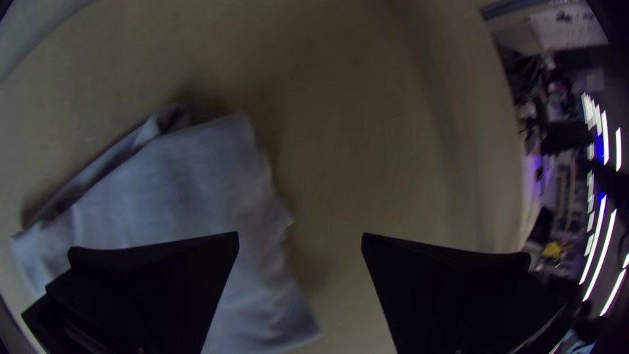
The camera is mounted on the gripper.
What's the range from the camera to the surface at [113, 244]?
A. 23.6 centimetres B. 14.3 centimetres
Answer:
B. 14.3 centimetres
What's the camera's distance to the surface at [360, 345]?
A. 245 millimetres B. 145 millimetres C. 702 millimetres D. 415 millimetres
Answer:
A. 245 millimetres
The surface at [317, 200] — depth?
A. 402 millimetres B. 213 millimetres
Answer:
B. 213 millimetres
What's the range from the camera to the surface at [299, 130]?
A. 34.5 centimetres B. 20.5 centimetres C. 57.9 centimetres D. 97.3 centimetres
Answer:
B. 20.5 centimetres
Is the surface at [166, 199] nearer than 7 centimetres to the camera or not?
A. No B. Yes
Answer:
A. No
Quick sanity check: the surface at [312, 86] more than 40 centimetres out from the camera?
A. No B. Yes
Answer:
A. No
